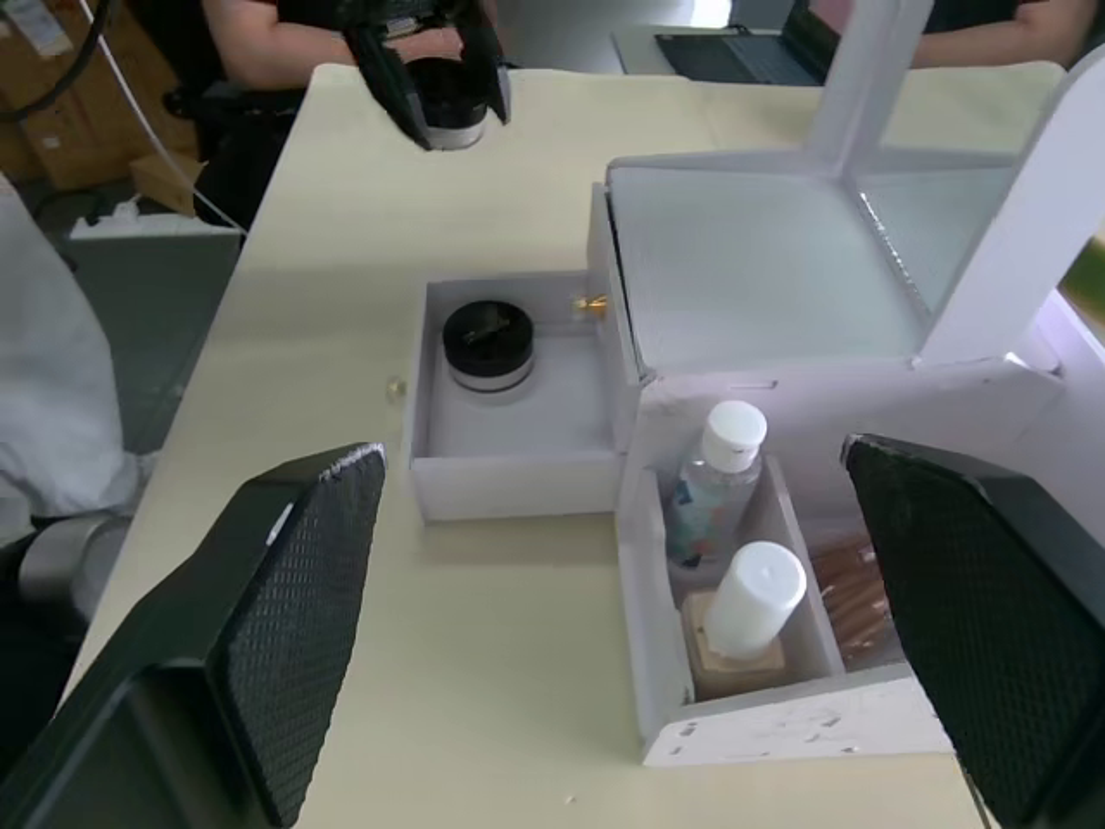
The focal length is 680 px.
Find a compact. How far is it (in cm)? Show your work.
Position in the image: (489, 335)
Edges: (487, 301), (487, 392)
Size in the image = 392 − 301 = 91 px
Real size ≈ 5.4 cm
Distance from the camera = focal length × real size / size in the image = 680 × 5.4 / 91 = 40.4 cm
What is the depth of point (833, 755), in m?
0.288
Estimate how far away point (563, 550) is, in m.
0.349
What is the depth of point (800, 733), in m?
0.257
